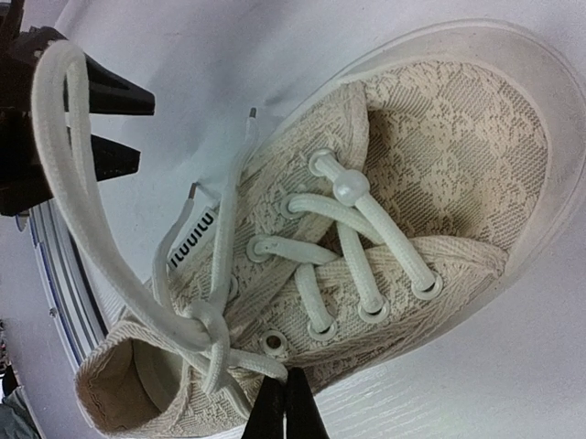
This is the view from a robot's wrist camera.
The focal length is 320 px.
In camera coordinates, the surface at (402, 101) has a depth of 8.5cm.
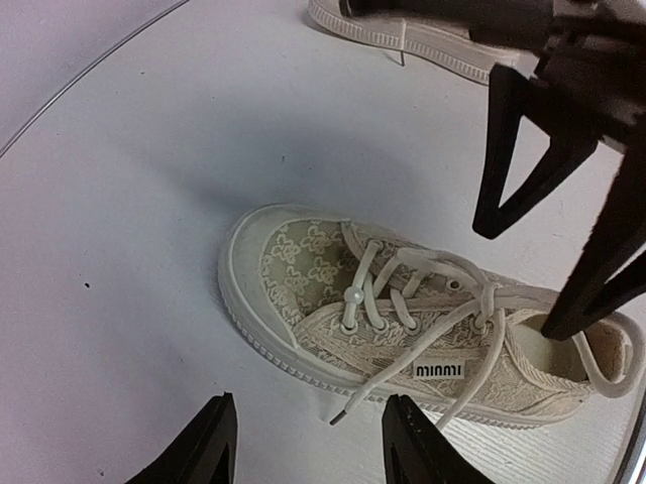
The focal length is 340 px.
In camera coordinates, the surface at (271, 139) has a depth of 28.5cm.
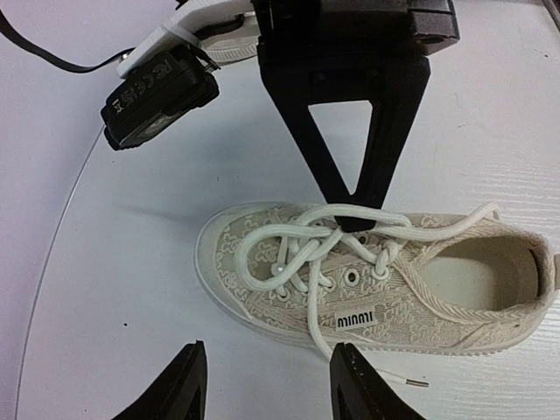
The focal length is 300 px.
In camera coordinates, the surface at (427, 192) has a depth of 20.8cm.
